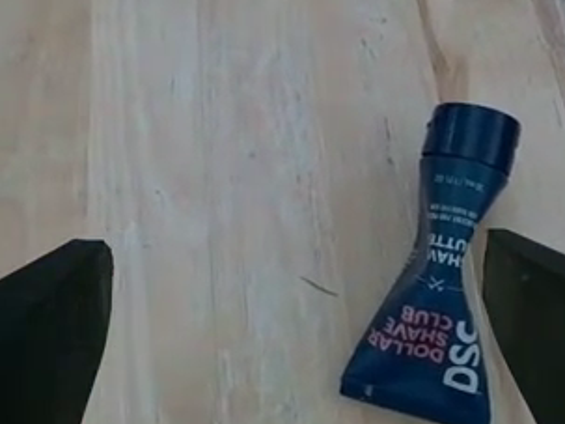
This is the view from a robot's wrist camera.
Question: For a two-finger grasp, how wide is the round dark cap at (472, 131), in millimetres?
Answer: 18

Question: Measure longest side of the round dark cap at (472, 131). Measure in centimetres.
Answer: 2.8

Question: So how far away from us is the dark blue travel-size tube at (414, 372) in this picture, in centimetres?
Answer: 19.0

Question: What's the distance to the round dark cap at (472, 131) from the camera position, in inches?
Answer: 7.6

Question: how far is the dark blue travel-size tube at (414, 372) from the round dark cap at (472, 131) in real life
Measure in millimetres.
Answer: 78

